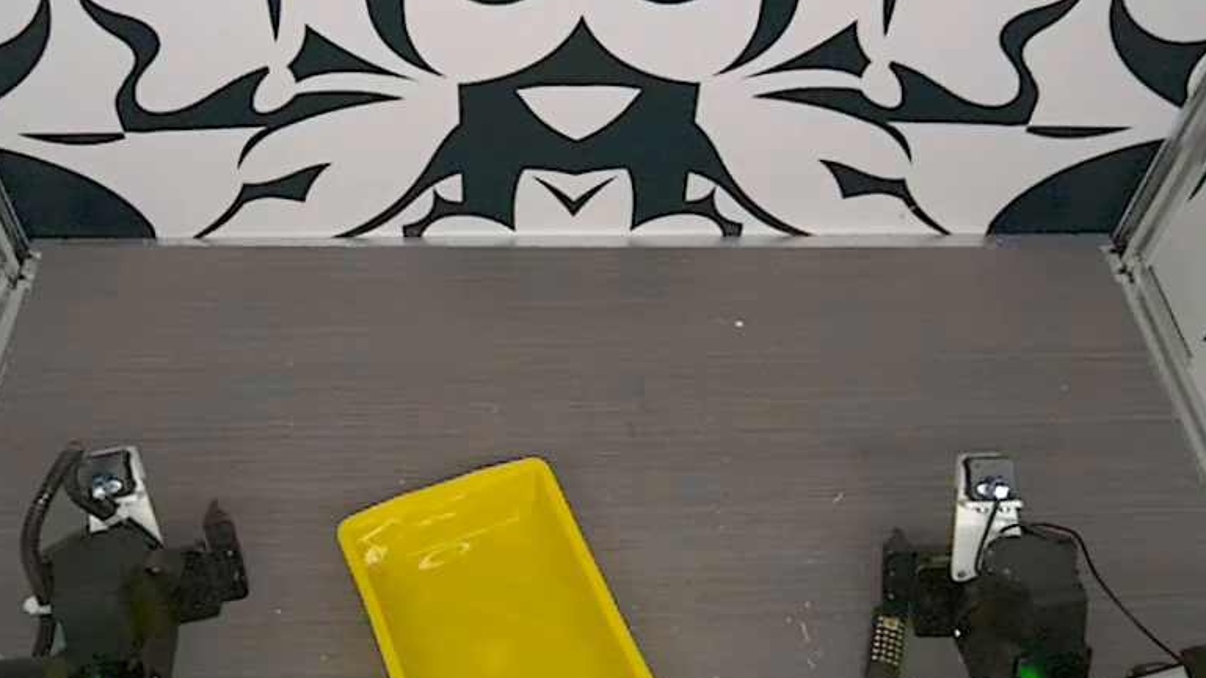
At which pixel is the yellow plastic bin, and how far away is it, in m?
(507, 658), 0.955 m
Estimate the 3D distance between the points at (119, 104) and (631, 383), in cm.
56.2
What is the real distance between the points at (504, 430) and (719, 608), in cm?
25.1
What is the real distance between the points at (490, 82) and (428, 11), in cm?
9.9
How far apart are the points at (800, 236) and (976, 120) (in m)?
0.210
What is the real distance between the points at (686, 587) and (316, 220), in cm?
55.7
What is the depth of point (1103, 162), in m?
1.198
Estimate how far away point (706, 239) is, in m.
1.284
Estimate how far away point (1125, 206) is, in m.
1.256
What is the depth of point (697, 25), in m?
1.087
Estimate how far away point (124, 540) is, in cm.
75.7
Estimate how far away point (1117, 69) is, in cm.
112.9
